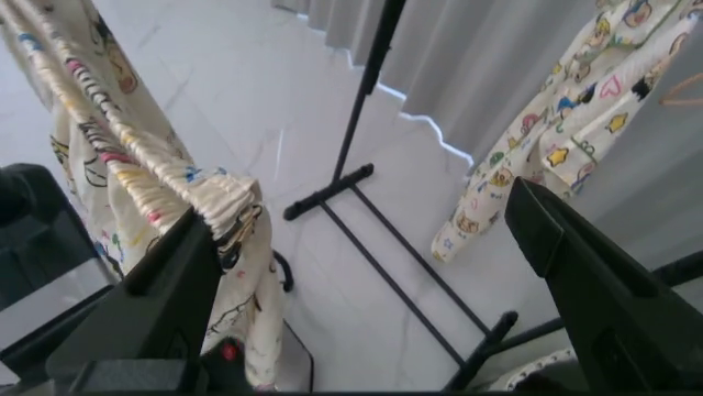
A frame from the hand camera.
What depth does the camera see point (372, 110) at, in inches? 61.4in, roughly.
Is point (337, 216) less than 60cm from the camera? no
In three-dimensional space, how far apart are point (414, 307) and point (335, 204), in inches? Estimated: 17.0in.
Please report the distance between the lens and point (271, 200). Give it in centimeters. 119.9cm, roughly.
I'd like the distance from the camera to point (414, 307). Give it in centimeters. About 110.4cm.
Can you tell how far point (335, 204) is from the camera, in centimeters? About 124.7cm.
